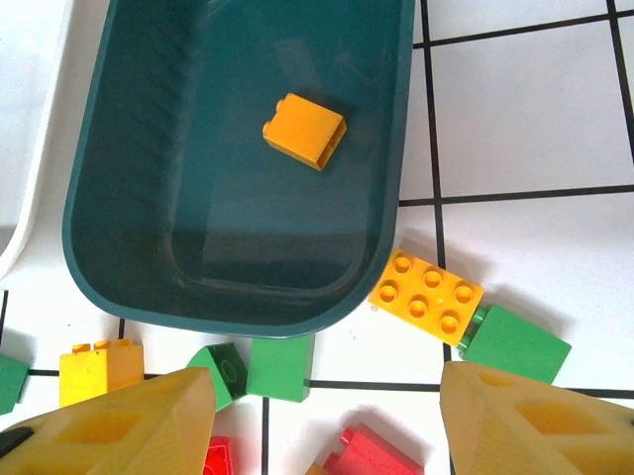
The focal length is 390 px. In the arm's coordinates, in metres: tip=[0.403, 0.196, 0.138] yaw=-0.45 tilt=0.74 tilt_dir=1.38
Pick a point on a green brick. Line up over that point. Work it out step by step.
Green brick: pixel (280, 366)
Spot straight below the gripper: (378, 360)
Gap right in the picture ≈ -0.050 m
Gap up in the picture ≈ -0.002 m
Picture right, in the arm's axes = (cos(yaw), sin(yaw)) = (cos(-0.45), sin(-0.45)) = (0.900, -0.435)
Picture up, in the arm's axes = (-sin(yaw), cos(yaw)) = (0.435, 0.900)
Move = gap right · picture right + gap up · picture up = -0.050 · (0.900, -0.435) + (-0.002) · (0.435, 0.900) = (-0.046, 0.020) m
Target = tip + move = (0.403, 0.196) + (-0.046, 0.020) = (0.357, 0.216) m
Distance to move = √((-0.046)² + 0.020²) = 0.050 m
Lined up already (within 0.02 m)? 0.050 ≥ 0.02, so no
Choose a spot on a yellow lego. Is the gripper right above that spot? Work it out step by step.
Yellow lego: pixel (304, 131)
Spot straight below the gripper: (378, 360)
Gap right in the picture ≈ -0.034 m
Gap up in the picture ≈ 0.129 m
Picture right, in the arm's axes = (cos(yaw), sin(yaw)) = (cos(-0.45), sin(-0.45)) = (0.900, -0.435)
Picture up, in the arm's axes = (-sin(yaw), cos(yaw)) = (0.435, 0.900)
Move = gap right · picture right + gap up · picture up = -0.034 · (0.900, -0.435) + 0.129 · (0.435, 0.900) = (0.026, 0.131) m
Target = tip + move = (0.403, 0.196) + (0.026, 0.131) = (0.429, 0.327) m
Distance to move = √(0.026² + 0.131²) = 0.134 m
Lined up (within 0.02 m)? 0.134 ≥ 0.02, so no
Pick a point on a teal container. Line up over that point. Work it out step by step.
Teal container: pixel (199, 230)
Spot straight below the gripper: (378, 360)
Gap right in the picture ≈ -0.108 m
Gap up in the picture ≈ 0.080 m
Picture right, in the arm's axes = (cos(yaw), sin(yaw)) = (cos(-0.45), sin(-0.45)) = (0.900, -0.435)
Picture up, in the arm's axes = (-sin(yaw), cos(yaw)) = (0.435, 0.900)
Move = gap right · picture right + gap up · picture up = -0.108 · (0.900, -0.435) + 0.080 · (0.435, 0.900) = (-0.062, 0.119) m
Target = tip + move = (0.403, 0.196) + (-0.062, 0.119) = (0.341, 0.315) m
Distance to move = √((-0.062)² + 0.119²) = 0.134 m
Lined up already (within 0.02 m)? 0.134 ≥ 0.02, so no
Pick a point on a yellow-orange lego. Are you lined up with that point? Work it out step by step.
Yellow-orange lego: pixel (423, 294)
Spot straight below the gripper: (378, 360)
Gap right in the picture ≈ 0.025 m
Gap up in the picture ≈ 0.032 m
Picture right, in the arm's axes = (cos(yaw), sin(yaw)) = (cos(-0.45), sin(-0.45)) = (0.900, -0.435)
Picture up, in the arm's axes = (-sin(yaw), cos(yaw)) = (0.435, 0.900)
Move = gap right · picture right + gap up · picture up = 0.025 · (0.900, -0.435) + 0.032 · (0.435, 0.900) = (0.036, 0.018) m
Target = tip + move = (0.403, 0.196) + (0.036, 0.018) = (0.439, 0.214) m
Distance to move = √(0.036² + 0.018²) = 0.040 m
Lined up (within 0.02 m)? 0.040 ≥ 0.02, so no
